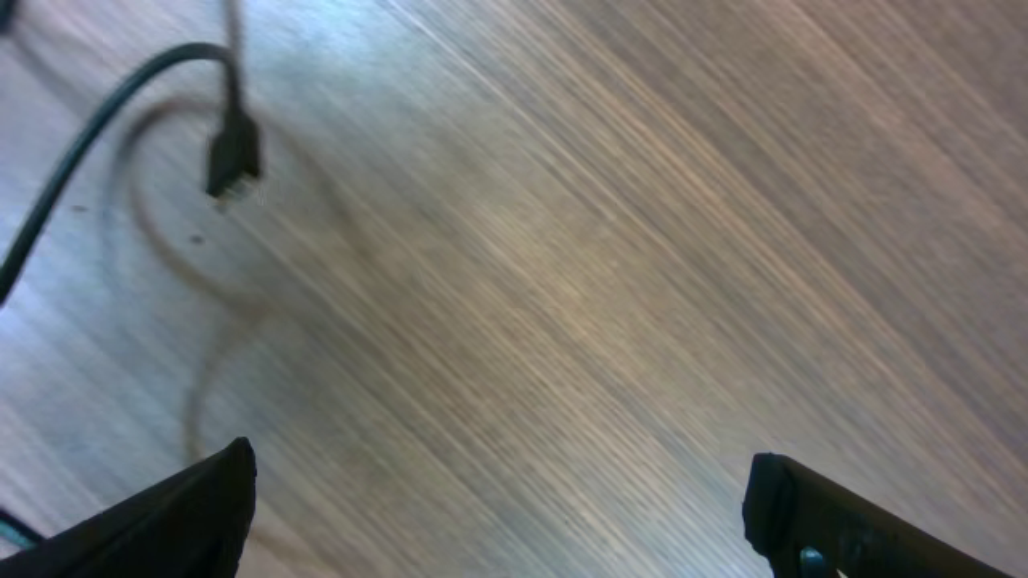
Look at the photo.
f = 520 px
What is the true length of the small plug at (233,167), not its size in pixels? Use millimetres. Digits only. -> 36
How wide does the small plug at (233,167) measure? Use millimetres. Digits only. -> 20
